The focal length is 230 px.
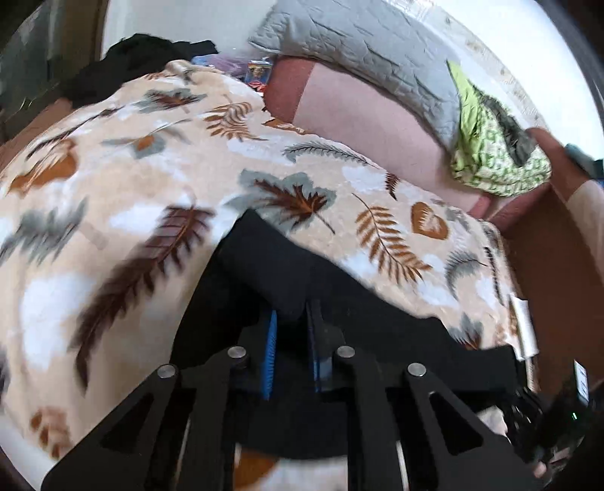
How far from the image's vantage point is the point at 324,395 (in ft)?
0.214

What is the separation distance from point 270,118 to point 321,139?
0.427 ft

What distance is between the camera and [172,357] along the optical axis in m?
0.154

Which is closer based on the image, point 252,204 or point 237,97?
point 252,204

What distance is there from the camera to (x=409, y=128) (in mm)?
489

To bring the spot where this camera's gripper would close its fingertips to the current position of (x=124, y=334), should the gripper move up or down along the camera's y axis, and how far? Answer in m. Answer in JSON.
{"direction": "down", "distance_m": 0.037}

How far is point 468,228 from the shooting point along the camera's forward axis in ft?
1.720

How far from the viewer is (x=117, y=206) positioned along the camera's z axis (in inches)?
7.46

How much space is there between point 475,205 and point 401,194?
388 mm

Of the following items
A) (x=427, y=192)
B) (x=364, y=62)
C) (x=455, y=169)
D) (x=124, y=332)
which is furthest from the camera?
(x=427, y=192)

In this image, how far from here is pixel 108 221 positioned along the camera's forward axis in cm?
17.7

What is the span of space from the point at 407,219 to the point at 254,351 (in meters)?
0.418

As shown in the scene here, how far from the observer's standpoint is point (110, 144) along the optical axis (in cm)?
25.2

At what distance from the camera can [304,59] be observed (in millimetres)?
436

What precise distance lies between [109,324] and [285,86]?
0.578 metres

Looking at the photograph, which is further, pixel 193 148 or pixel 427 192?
pixel 427 192

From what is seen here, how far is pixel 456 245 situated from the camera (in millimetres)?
438

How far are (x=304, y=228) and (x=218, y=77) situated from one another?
0.438 metres

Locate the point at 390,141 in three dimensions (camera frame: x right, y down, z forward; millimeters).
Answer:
(256, -270, 514)

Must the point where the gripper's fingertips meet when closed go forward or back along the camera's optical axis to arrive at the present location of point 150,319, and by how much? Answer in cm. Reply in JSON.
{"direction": "forward", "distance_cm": 3.4}

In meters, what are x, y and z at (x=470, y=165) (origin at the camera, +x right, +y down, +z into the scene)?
(0.476, -0.214, 0.449)

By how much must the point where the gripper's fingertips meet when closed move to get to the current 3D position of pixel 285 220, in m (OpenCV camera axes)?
(-0.006, -0.069, 0.161)

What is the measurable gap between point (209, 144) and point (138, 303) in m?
0.268

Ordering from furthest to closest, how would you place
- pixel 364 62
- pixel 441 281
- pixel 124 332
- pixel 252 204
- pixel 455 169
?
pixel 455 169 > pixel 364 62 > pixel 441 281 > pixel 252 204 > pixel 124 332

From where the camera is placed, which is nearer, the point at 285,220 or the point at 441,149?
the point at 285,220

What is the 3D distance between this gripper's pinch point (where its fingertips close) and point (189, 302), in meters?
0.094

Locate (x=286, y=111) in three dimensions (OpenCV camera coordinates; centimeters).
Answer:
(-1.0, -33.3, 50.2)
